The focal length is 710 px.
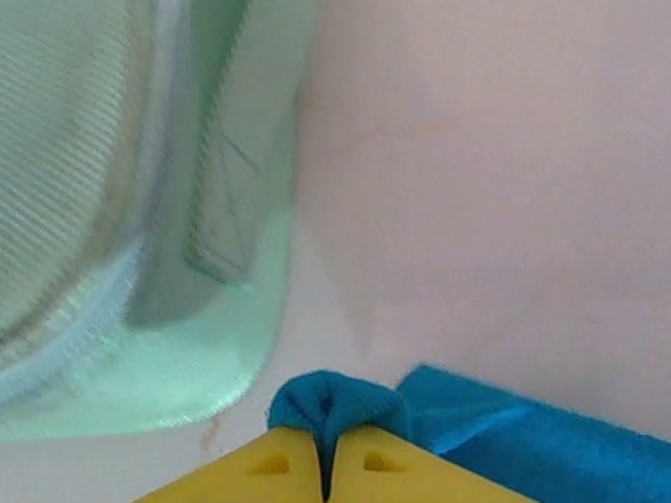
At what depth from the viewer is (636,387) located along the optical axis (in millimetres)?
172

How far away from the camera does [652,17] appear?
190mm

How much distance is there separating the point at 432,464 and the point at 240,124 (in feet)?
0.32

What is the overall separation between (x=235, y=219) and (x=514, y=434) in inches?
3.27

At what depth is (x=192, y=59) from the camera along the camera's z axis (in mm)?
136

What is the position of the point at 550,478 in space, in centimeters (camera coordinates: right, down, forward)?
(4.9, 5.2, 16.5)

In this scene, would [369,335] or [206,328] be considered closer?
[206,328]

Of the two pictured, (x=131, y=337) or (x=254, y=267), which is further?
(x=254, y=267)

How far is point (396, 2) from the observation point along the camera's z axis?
0.21m

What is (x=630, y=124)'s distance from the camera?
185 millimetres

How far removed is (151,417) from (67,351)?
0.07 m

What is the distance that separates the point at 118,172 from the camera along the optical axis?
0.394 feet

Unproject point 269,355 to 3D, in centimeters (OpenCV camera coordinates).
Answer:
(-1.9, 2.9, 19.8)

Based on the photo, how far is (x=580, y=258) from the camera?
0.595ft

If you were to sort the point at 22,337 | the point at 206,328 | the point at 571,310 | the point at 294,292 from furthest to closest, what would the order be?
the point at 294,292, the point at 571,310, the point at 206,328, the point at 22,337

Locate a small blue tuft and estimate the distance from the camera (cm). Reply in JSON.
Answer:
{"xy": [335, 407], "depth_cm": 9.3}

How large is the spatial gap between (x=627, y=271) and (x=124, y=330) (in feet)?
0.40

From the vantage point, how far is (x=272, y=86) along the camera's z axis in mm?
172
